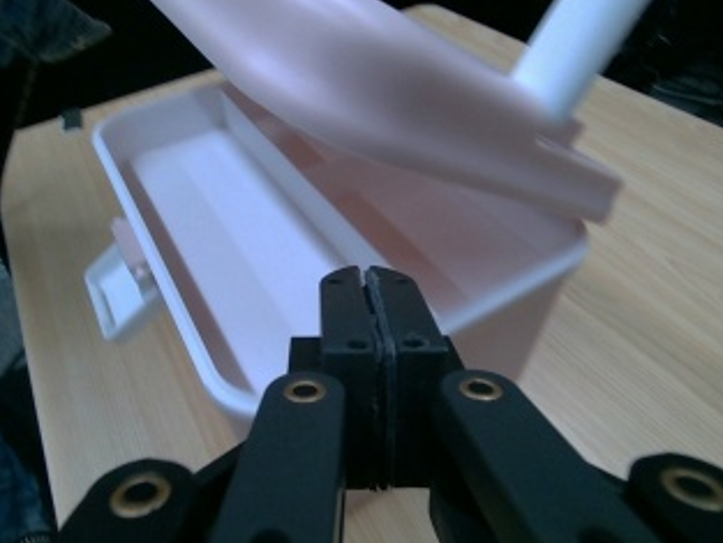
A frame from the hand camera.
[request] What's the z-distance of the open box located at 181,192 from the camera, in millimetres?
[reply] 262 mm.
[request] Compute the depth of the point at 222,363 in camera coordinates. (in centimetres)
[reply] 18.8 cm.
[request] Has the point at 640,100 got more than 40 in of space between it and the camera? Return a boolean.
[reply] False
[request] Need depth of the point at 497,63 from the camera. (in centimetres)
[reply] 59.2 cm.
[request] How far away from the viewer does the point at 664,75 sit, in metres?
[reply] 1.827 m.
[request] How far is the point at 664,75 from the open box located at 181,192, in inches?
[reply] 80.5 in.
